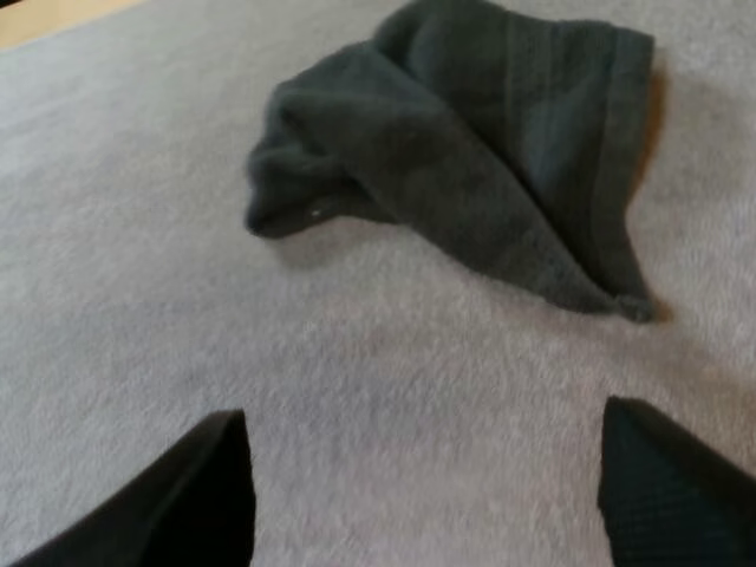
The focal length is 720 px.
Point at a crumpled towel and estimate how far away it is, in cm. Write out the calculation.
Location: (473, 176)
Endpoints: (267, 108), (634, 175)
Size in the image = √((634 − 267)² + (175 − 108)²) = 373 px
Real size ≈ 19.8 cm
Depth = focal length × real size / size in the image = 720 × 19.8 / 373 = 38.2 cm
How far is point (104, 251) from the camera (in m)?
0.472
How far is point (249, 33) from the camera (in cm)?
51.0
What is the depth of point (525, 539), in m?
0.298
